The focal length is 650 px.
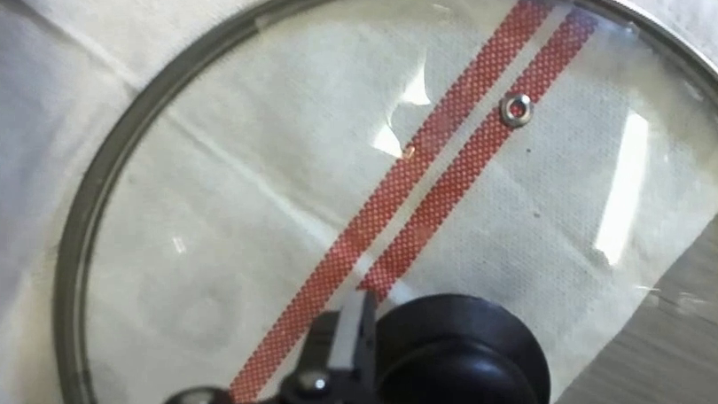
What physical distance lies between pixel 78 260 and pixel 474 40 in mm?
148

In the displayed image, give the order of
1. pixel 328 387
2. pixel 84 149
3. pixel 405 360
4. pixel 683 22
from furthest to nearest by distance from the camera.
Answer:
pixel 84 149
pixel 683 22
pixel 405 360
pixel 328 387

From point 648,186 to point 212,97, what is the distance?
0.474ft

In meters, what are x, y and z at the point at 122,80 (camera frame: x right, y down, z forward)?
(-0.074, -0.038, 0.217)

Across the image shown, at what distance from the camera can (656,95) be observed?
0.667 ft

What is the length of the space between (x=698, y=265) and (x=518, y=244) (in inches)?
2.46

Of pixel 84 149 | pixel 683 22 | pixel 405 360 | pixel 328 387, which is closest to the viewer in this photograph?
pixel 328 387

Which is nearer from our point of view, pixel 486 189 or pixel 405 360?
pixel 405 360

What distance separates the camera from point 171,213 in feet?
0.73

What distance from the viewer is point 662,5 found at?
201 millimetres

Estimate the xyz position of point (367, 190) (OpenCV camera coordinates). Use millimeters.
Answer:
(3, -4, 215)

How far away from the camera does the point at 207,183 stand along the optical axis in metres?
0.22

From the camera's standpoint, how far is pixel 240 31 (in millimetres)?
211

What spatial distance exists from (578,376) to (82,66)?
19.3 cm

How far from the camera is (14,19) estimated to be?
21.7 centimetres

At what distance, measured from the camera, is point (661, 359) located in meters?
0.22

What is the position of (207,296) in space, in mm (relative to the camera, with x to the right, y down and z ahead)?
(-51, 32, 225)

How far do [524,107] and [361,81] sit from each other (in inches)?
2.08

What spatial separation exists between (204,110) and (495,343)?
0.12 m

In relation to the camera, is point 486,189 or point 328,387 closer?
point 328,387

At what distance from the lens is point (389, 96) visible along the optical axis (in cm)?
21.0

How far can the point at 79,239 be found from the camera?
223 mm

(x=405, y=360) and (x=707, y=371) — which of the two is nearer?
(x=405, y=360)
